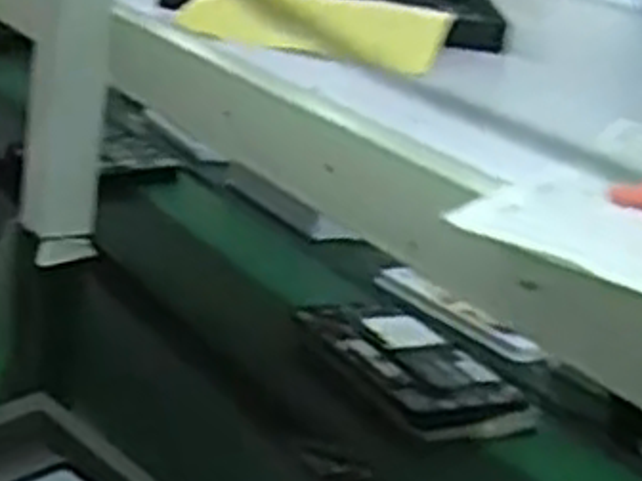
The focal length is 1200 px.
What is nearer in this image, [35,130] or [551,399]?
[35,130]

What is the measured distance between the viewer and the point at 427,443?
1326 millimetres

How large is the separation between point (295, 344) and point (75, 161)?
1.951ft

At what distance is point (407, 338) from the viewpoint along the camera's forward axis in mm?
1561

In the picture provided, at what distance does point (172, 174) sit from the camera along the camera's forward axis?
2074 mm

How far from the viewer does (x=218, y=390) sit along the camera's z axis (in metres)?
1.41

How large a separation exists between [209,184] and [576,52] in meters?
0.89

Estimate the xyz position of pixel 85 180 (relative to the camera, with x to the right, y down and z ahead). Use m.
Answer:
(-0.168, -0.042, 0.850)

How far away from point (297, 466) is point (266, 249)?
2.636 ft

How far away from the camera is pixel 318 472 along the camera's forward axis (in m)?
1.23

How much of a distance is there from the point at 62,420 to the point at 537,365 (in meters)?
0.85

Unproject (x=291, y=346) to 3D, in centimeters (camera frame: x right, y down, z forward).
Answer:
(-3.6, 12.0, 140.1)

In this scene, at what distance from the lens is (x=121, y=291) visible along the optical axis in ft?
4.46

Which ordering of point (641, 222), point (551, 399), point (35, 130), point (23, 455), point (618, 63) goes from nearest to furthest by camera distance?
point (641, 222) → point (23, 455) → point (35, 130) → point (618, 63) → point (551, 399)

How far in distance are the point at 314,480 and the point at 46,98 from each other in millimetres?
525

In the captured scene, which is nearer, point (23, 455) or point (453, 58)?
point (23, 455)

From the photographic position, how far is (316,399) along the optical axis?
134.1 centimetres

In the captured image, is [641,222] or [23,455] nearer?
[641,222]

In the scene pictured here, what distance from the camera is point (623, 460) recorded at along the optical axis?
4.487 feet

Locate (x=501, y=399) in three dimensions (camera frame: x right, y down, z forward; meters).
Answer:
(0.195, 0.176, 1.436)

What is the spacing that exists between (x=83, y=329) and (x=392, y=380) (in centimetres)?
35.6

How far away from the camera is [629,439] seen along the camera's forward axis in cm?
134.3

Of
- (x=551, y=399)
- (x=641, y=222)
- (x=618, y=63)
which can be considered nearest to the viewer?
(x=641, y=222)
